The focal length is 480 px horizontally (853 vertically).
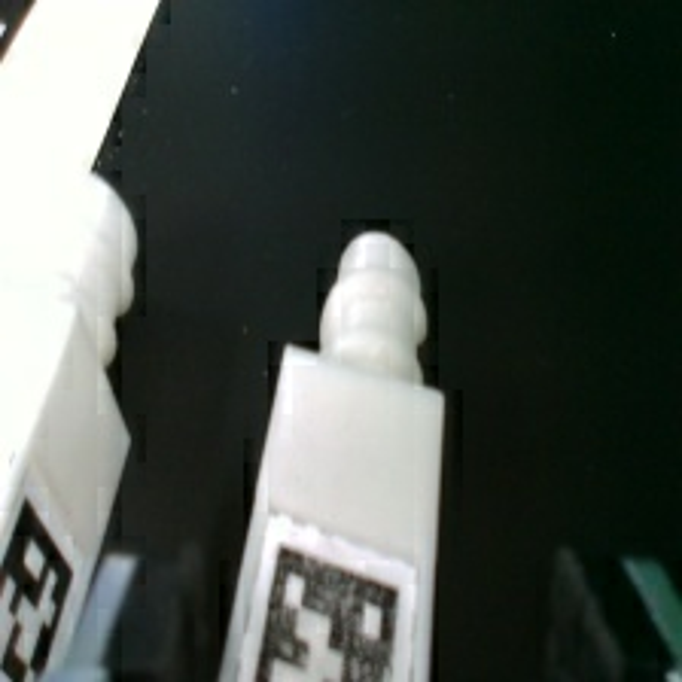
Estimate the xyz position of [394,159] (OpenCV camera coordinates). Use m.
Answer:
(0.015, -0.031, 0.153)

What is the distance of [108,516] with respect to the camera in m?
0.109

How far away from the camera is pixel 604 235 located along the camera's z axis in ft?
0.465

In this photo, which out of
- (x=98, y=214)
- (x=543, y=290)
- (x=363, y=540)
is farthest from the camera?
(x=543, y=290)

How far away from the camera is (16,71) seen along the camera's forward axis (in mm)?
166

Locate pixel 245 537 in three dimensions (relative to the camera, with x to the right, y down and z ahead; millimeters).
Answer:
(-23, 26, 109)

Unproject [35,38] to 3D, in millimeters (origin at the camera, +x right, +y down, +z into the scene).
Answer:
(-111, -60, 172)

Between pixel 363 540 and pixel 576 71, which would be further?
pixel 576 71

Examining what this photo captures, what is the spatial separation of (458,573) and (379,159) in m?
0.078

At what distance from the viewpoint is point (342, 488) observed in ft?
0.267

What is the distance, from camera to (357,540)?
7.9 centimetres

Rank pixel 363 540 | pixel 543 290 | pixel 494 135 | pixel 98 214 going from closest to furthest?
pixel 363 540 < pixel 98 214 < pixel 543 290 < pixel 494 135

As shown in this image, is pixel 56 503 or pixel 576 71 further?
pixel 576 71

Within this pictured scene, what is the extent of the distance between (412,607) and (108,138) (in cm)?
13.2

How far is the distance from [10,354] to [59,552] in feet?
0.076

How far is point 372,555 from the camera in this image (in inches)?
3.08

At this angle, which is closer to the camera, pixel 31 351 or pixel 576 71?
pixel 31 351

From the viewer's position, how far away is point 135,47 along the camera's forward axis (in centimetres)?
17.1

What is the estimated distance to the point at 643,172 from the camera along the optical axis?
0.497ft

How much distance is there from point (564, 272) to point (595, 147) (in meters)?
0.035

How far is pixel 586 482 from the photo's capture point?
114 millimetres

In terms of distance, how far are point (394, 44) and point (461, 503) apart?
0.337ft

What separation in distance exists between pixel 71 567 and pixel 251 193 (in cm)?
7.6
